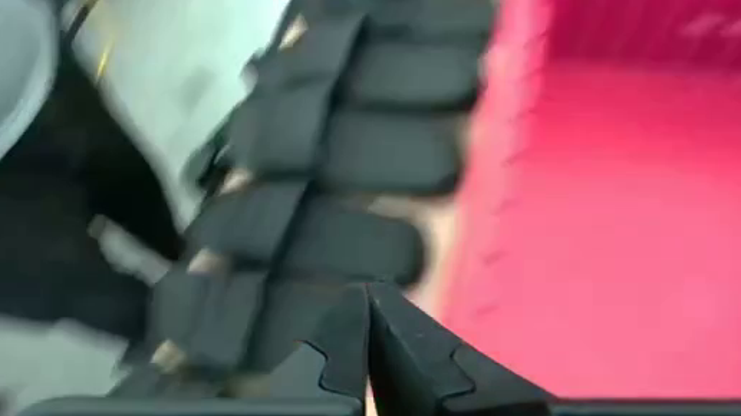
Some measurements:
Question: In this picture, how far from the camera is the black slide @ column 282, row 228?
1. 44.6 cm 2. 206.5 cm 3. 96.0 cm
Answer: 1

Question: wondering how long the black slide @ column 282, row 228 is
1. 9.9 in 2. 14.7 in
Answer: 1

